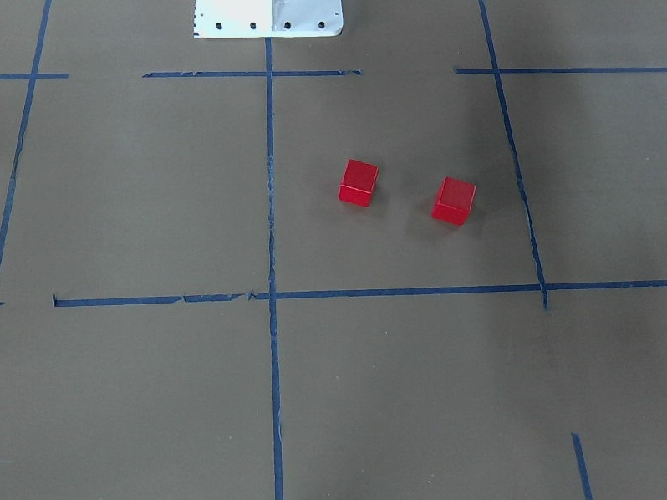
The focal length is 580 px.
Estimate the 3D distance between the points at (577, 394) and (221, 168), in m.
0.616
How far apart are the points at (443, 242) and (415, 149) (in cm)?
16.8
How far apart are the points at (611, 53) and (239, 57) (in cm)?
67.6
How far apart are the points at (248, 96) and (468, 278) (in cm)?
46.5
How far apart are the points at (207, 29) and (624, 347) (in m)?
0.841
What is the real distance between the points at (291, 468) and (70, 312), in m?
0.373
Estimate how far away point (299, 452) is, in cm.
75.1
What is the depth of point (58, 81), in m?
0.972
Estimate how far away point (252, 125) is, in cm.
95.7
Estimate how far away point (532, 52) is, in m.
1.042
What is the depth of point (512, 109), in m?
0.993
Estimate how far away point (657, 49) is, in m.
1.064
